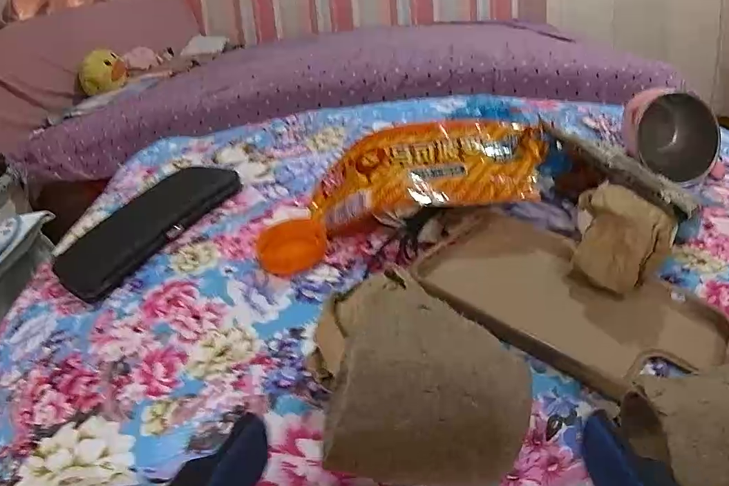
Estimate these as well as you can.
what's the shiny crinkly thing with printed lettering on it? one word Wrapper
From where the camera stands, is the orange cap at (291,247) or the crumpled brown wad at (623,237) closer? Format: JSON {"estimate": "crumpled brown wad"}
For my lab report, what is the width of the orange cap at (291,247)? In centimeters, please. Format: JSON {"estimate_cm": 4.1}
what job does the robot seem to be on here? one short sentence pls It seems to be tidying up clutter left on a bed.
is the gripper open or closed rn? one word Open
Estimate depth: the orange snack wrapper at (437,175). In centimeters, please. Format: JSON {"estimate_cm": 22.4}
